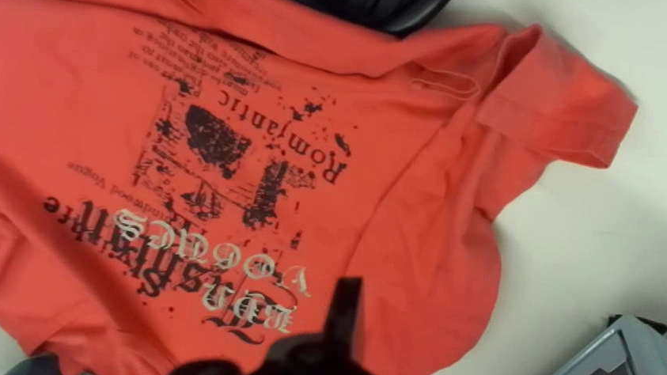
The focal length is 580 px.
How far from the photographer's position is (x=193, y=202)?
46.2 centimetres

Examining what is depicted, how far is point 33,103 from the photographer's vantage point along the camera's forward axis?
0.454 m

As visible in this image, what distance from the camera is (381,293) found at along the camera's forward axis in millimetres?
435

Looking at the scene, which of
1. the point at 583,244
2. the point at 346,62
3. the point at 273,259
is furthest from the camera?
the point at 273,259

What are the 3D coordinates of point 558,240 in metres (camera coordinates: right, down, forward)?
(0.166, 0.039, 0.411)

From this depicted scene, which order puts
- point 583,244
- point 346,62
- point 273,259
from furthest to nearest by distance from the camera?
1. point 273,259
2. point 583,244
3. point 346,62

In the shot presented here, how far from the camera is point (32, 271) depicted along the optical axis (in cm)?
51.1

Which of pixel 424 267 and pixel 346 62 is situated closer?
pixel 346 62

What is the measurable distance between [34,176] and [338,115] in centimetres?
24.7

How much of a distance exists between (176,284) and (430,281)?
0.212 m

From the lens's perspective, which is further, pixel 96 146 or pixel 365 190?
pixel 96 146

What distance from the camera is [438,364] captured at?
44.4cm

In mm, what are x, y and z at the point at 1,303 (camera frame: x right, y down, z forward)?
(-284, 101, 533)

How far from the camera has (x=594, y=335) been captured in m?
0.430

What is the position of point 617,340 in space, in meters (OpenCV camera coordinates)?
(0.195, 0.105, 0.374)

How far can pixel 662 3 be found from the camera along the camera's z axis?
13.53 inches

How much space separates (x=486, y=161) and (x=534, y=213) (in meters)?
0.067

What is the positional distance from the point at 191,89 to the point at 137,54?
0.041 meters

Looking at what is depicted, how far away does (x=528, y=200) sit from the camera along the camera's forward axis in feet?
1.330

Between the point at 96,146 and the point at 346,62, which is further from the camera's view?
the point at 96,146

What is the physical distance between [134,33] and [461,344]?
0.320 m

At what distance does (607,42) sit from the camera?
35.8 cm

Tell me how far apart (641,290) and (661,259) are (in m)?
0.028
